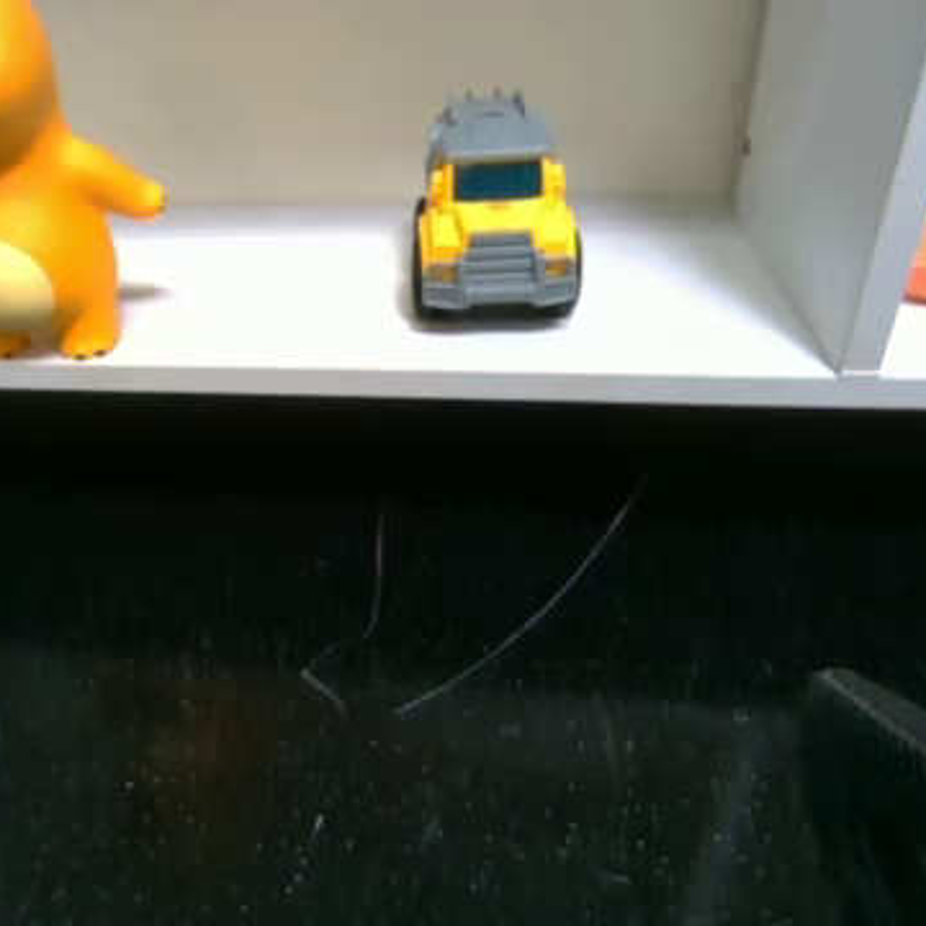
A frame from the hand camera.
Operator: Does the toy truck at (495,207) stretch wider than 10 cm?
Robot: No
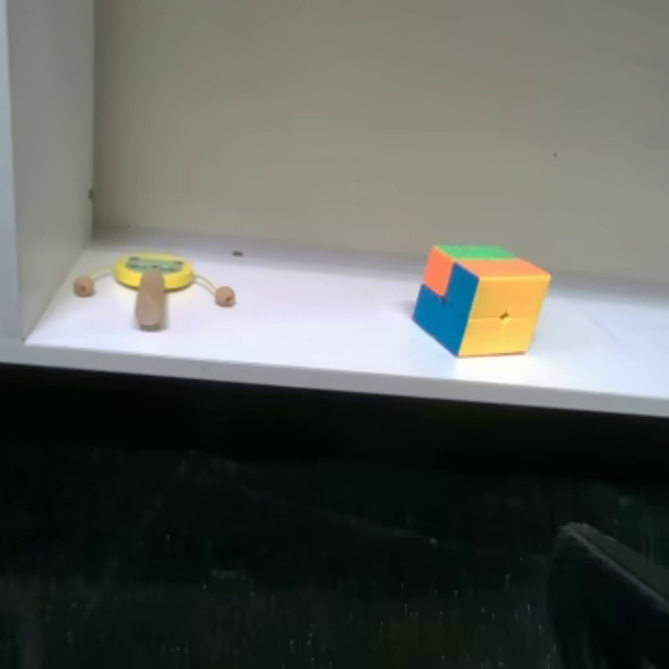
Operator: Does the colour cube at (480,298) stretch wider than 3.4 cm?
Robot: Yes
